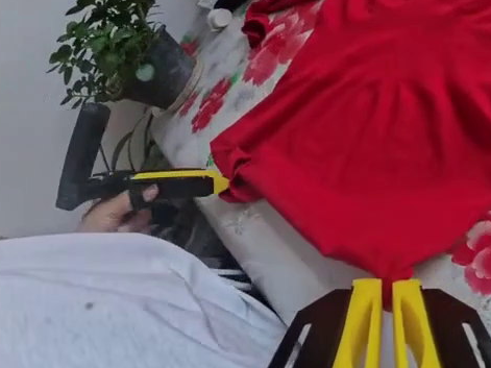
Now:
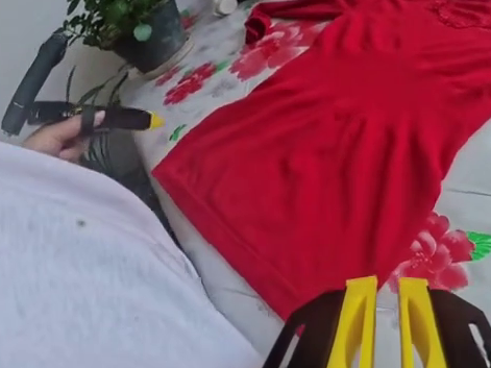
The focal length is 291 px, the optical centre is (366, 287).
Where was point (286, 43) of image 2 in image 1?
[290, 33]
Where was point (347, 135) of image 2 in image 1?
[382, 111]
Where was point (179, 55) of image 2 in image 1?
[193, 80]
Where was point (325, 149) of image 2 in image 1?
[362, 134]
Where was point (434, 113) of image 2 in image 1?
[473, 59]
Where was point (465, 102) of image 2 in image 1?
out of view
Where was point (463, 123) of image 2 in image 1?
out of view
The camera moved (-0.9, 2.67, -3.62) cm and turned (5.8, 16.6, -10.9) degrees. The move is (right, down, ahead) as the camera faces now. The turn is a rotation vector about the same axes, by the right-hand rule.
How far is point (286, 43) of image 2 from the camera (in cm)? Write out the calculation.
Match in image 1: (290, 33)
Lens distortion: too large to triangulate
Depth ≈ 40.8 cm
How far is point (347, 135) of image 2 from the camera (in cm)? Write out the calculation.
Match in image 1: (382, 111)
Lens distortion: too large to triangulate
Depth ≈ 29.8 cm
